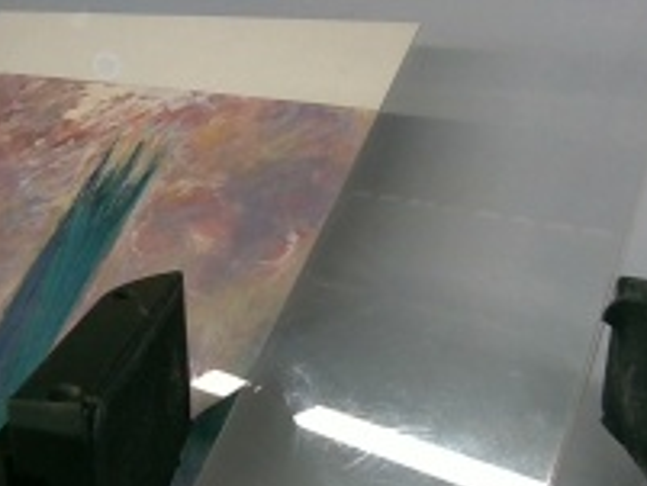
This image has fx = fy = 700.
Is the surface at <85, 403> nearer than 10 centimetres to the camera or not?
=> Yes
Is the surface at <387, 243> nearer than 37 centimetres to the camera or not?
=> Yes
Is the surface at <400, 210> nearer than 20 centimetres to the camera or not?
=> Yes
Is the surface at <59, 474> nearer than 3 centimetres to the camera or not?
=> No
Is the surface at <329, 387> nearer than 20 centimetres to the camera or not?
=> Yes
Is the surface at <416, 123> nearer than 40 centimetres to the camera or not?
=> Yes
